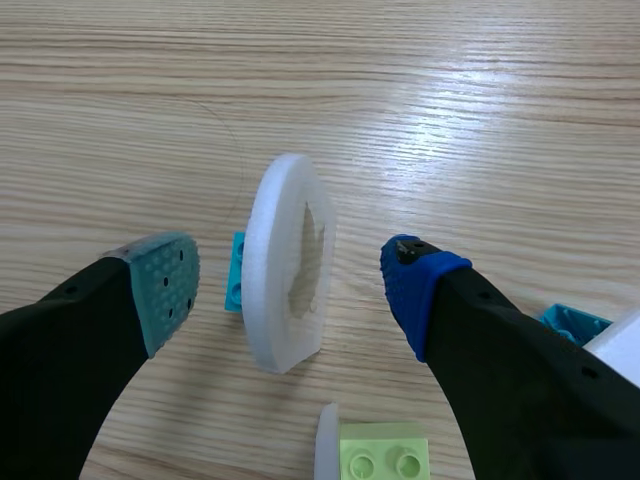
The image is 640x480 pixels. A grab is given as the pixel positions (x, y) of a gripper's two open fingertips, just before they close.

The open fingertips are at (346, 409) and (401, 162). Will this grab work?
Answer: No

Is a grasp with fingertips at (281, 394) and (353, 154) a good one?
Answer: No

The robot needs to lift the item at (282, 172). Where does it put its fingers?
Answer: [[234, 259], [333, 269]]

